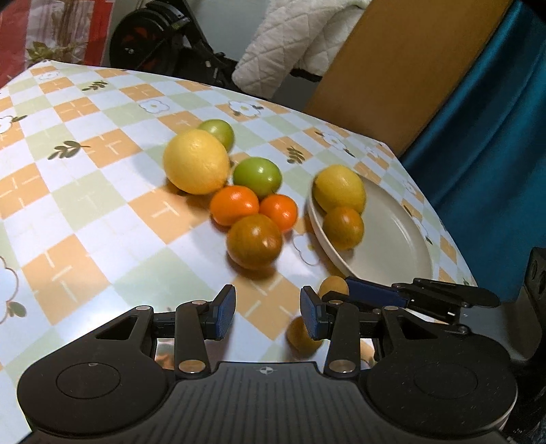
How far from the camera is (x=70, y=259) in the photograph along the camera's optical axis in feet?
0.473

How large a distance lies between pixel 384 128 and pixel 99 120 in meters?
0.675

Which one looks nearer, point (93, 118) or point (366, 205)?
point (93, 118)

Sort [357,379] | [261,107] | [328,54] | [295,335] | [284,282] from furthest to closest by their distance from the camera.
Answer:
[328,54] > [261,107] > [284,282] > [295,335] > [357,379]

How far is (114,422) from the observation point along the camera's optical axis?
0.036 m

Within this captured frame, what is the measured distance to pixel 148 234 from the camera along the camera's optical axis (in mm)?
187

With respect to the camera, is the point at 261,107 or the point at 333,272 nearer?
the point at 333,272

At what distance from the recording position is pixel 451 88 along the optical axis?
471 millimetres

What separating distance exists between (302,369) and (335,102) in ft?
2.307

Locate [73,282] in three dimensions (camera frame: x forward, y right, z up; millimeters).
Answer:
(136, -134, -35)

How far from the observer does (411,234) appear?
0.319 m

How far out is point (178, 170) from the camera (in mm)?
198

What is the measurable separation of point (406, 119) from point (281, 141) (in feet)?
1.505

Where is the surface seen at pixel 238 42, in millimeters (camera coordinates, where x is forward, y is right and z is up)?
(1026, -146, 955)

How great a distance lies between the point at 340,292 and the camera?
0.612 ft

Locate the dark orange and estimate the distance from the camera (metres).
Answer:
(254, 240), 0.183 metres

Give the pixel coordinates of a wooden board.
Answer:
(392, 68)

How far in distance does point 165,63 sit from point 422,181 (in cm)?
114.2

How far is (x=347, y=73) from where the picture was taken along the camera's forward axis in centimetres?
55.3

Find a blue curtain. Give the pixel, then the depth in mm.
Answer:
[477, 137], 462 mm
